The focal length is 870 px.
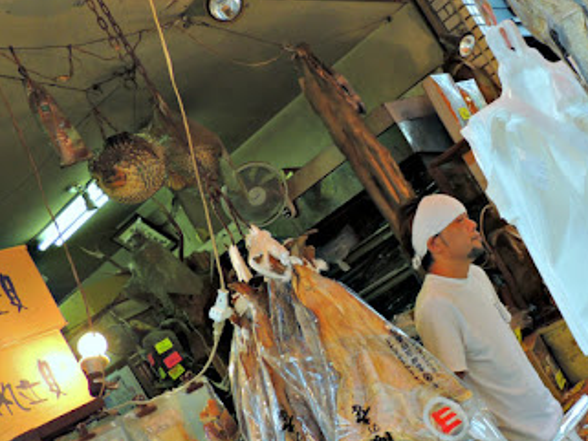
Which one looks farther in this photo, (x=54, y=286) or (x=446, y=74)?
(x=54, y=286)

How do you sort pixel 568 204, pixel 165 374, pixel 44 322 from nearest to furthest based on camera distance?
pixel 568 204
pixel 44 322
pixel 165 374

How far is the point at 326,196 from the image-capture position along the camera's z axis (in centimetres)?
601

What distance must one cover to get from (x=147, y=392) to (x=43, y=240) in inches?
120

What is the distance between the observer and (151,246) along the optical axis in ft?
17.8

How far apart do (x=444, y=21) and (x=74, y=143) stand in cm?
373

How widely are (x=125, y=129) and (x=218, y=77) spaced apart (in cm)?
79

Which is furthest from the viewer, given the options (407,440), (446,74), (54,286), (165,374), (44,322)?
(54,286)

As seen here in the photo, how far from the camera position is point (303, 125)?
7953 mm

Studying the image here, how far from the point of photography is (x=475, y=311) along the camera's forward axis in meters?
3.76

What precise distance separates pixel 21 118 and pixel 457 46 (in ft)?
9.92

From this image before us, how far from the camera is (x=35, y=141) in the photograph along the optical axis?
228 inches

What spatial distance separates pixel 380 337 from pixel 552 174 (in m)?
1.42

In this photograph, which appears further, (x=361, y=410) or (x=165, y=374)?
(x=165, y=374)

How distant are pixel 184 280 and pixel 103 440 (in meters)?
2.02

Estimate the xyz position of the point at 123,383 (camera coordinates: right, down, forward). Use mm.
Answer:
(-1287, 1251, 6804)

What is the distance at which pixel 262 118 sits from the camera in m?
7.89

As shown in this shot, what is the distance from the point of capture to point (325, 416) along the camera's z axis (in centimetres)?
308

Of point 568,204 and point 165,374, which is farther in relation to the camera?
point 165,374

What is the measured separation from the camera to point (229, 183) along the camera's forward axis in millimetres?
5049

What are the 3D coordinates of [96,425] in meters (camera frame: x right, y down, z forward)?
(-0.75, 0.79, 3.42)

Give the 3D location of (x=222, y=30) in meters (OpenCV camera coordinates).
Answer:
(-0.46, -1.26, 5.93)

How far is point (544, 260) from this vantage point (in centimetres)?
189
